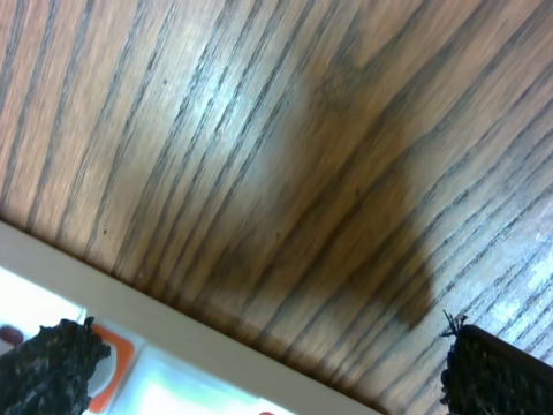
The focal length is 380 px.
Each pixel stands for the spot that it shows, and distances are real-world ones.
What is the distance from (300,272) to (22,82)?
3.75 inches

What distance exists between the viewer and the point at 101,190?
110 millimetres

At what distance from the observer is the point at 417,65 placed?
90mm

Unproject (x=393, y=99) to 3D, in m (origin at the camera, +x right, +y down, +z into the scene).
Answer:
(0.029, -0.027, 0.093)

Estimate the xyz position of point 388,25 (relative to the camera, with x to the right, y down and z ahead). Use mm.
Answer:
(27, -43, 88)

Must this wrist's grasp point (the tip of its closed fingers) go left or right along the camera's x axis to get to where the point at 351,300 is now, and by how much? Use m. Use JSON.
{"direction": "right", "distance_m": 0.023}

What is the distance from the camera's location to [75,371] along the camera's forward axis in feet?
0.285

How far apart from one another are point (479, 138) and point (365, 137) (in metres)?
0.028

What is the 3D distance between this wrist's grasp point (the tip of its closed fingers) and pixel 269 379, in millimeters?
22

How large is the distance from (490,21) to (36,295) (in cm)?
13.4

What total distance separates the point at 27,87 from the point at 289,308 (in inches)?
3.89

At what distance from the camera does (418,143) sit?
0.313ft

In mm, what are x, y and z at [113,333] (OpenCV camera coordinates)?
(-45, 35, 102)

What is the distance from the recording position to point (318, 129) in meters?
0.097

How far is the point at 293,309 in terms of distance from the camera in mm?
115

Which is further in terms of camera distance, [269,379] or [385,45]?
[269,379]

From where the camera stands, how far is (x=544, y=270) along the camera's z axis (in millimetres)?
102

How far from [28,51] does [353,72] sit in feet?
0.286

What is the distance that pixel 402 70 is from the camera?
0.091 metres

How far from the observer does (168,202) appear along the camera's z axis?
0.109 metres

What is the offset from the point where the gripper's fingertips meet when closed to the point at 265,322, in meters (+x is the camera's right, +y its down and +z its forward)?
(-0.002, 0.001, 0.022)

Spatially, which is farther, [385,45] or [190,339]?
[190,339]

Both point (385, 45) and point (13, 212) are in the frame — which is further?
point (13, 212)

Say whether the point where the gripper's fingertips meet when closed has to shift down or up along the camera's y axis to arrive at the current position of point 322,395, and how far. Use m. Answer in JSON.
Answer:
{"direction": "down", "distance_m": 0.023}
